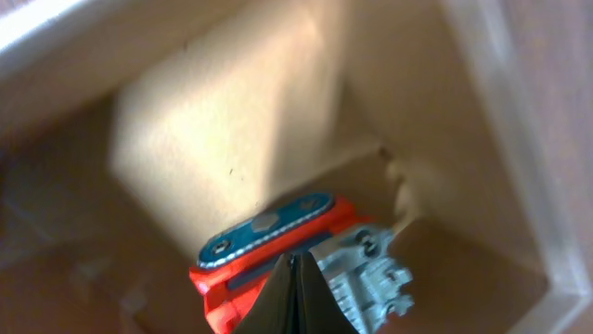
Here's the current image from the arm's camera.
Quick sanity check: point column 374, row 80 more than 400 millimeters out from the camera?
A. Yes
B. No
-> B
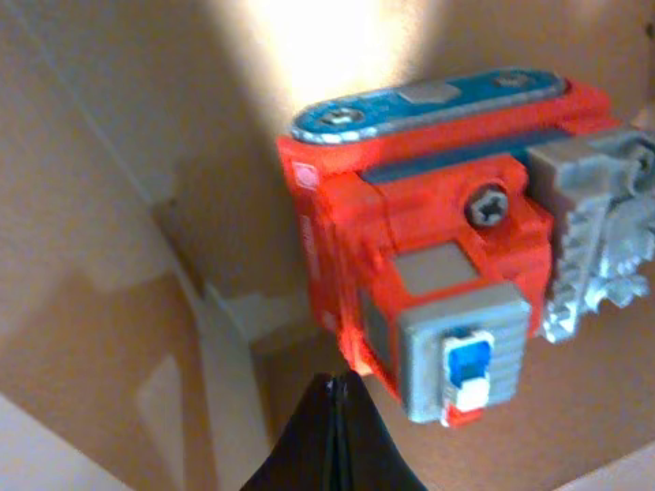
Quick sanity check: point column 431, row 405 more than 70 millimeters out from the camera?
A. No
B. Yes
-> B
